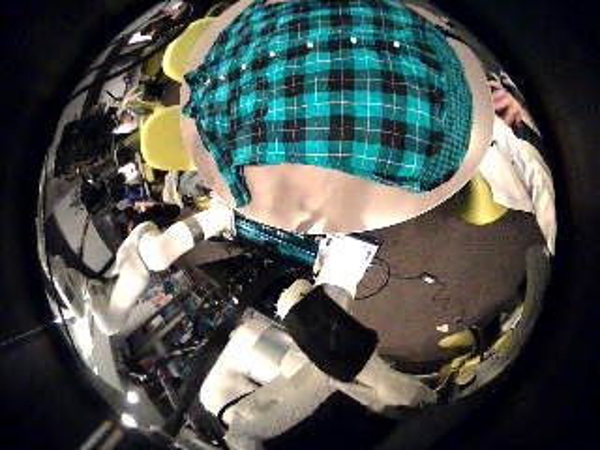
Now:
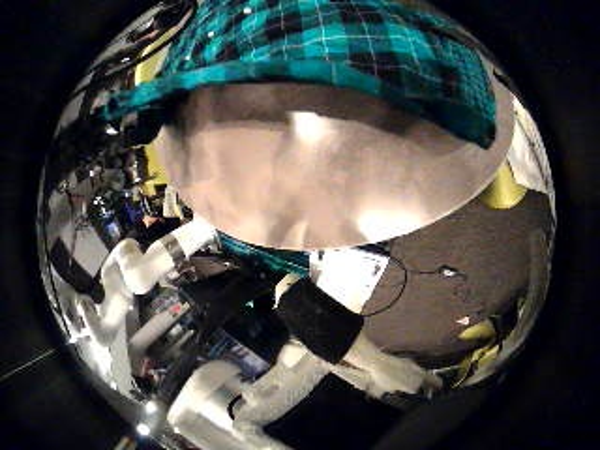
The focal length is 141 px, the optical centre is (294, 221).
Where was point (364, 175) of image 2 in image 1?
[367, 190]
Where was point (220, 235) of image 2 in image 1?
[236, 222]
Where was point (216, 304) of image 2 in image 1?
[238, 279]
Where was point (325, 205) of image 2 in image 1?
[342, 205]
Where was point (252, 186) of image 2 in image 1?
[291, 186]
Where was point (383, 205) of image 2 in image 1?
[376, 208]
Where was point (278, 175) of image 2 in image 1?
[314, 182]
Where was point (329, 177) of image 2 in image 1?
[347, 188]
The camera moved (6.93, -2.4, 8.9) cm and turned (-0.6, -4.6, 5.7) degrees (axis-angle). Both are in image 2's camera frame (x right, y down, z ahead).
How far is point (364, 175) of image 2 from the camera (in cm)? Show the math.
Match in image 1: (367, 190)
Lens distortion: too large to triangulate
Depth by eye ≈ 12.1 cm
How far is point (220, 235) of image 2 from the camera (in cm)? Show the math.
Match in image 1: (236, 222)
Lens distortion: too large to triangulate
Depth by eye ≈ 43.9 cm
